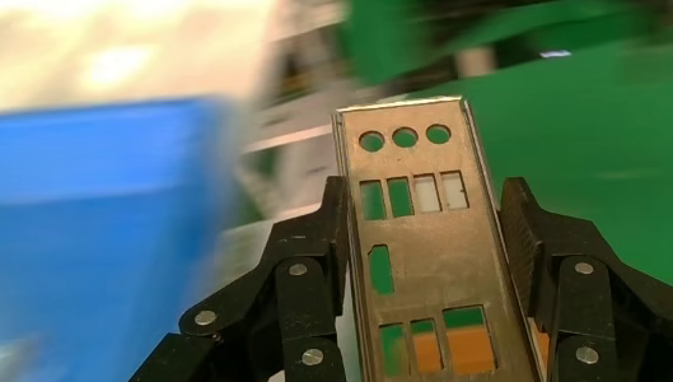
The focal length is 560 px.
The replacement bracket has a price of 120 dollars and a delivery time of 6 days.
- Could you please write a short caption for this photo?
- A black two-fingered gripper holds a metal plate with round and rectangular cutouts.
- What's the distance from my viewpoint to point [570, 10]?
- Somewhere near 48.6 inches.
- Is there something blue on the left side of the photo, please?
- Yes, there is.
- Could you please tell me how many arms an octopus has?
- An octopus has eight arms.
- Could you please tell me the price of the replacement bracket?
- The replacement bracket costs 120 dollars.
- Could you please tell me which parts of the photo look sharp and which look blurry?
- The gripper and the object it holds are fairly sharp, while the background is blurred.
